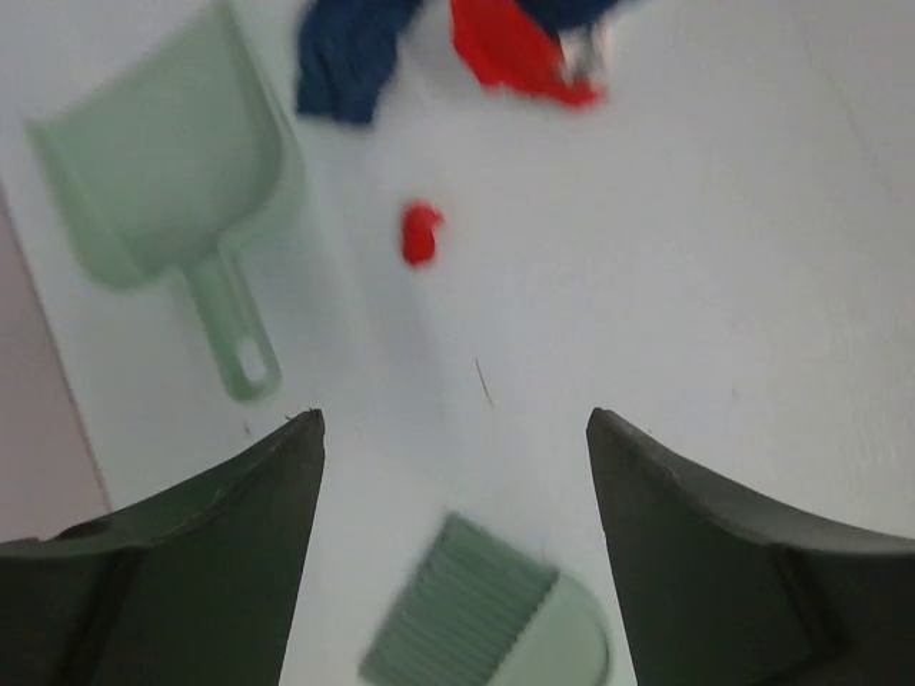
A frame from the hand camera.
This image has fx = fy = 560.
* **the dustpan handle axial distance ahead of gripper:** 4 inches
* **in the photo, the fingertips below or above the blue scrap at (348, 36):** below
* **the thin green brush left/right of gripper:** right
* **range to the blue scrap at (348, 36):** 11 inches
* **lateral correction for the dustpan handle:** left by 5 inches
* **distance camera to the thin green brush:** 12 inches
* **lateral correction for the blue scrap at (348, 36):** left by 2 inches
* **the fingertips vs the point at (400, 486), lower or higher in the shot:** higher
